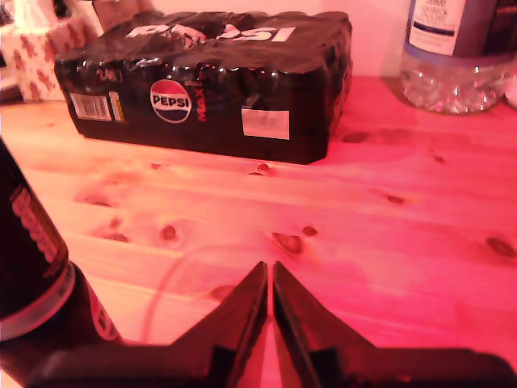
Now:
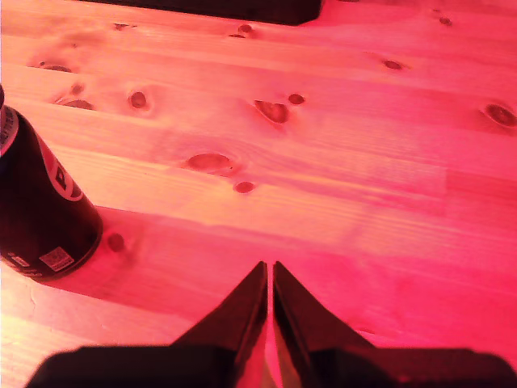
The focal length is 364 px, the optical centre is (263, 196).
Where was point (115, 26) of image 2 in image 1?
[151, 165]
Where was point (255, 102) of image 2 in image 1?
[273, 234]
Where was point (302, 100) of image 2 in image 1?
[315, 232]
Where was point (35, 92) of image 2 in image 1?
[78, 226]
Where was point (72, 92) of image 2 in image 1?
[111, 226]
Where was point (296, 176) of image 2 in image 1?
hidden
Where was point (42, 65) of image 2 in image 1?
[86, 201]
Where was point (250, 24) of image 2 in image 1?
[268, 163]
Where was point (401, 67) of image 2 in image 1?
[402, 201]
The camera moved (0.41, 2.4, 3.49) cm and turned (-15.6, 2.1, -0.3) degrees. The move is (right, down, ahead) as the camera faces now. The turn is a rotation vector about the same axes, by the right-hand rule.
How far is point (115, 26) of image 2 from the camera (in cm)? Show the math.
Same point in image 1: (151, 165)
Lens distortion: small
With the camera's turn undone = (151, 165) rotated by (15.6, -2.1, 0.3) degrees = (129, 58)
Parallax in y = 58 - 26 = 32 px
Pixels from centre = 58 - 196 = -138 px
Depth = (focal length × move down - pixels from centre × move ahead) / parallax = (364 × 2.4 - (-138) × 3.49) / 32 = (873.6 - (-481.62)) / 32 = 1355.22 / 32 = 42.4 cm
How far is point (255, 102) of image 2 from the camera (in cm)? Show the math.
Same point in image 1: (273, 234)
Lens distortion: small
With the camera's turn undone = (273, 234) rotated by (15.6, -2.1, 0.3) degrees = (260, 134)
Parallax in y = 134 - 102 = 32 px
Pixels from centre = 134 - 196 = -62 px
Depth = (focal length × move down - pixels from centre × move ahead) / parallax = (364 × 2.4 - (-62) × 3.49) / 32 = (873.6 - (-216.38)) / 32 = 1089.98 / 32 = 34.1 cm
